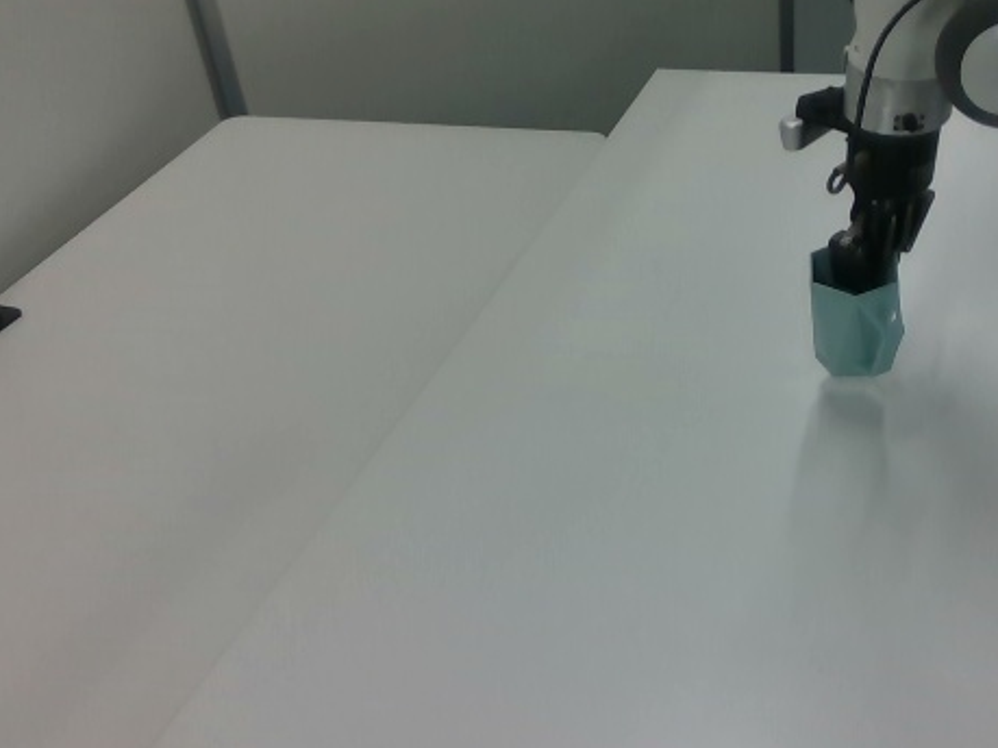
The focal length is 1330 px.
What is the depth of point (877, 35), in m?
1.028
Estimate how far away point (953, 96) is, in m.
0.958
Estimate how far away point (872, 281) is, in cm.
118.9
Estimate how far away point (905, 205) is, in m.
1.153
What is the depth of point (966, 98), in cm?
94.4
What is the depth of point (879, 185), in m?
1.108
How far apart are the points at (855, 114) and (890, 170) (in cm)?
5.6
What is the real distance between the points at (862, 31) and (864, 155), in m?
0.105
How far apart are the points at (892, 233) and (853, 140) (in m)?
0.095
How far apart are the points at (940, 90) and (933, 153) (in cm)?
6.6
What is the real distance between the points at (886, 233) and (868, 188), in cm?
5.4
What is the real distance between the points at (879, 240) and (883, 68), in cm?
17.3
